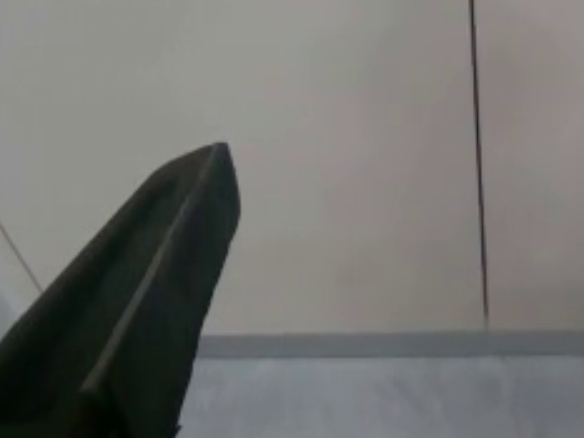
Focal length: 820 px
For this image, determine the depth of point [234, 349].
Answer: Around 90.6 centimetres
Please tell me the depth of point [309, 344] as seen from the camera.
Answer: Around 88.6 centimetres
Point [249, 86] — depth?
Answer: Around 58.7 centimetres
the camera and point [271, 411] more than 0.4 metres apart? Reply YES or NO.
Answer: YES
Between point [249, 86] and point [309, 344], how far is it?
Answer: Around 37.7 centimetres
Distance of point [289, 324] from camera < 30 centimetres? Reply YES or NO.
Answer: NO
